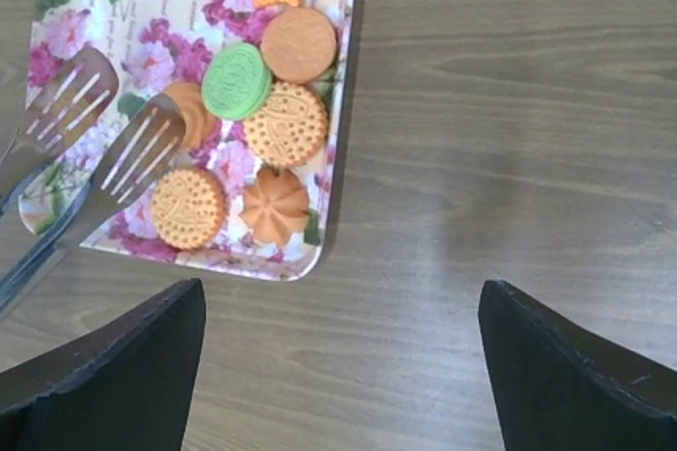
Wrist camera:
What would the coordinates of the dotted orange cookie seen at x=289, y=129 be in the camera's reference frame (x right, y down, z forward), in meters? (-0.028, -0.054, 0.340)
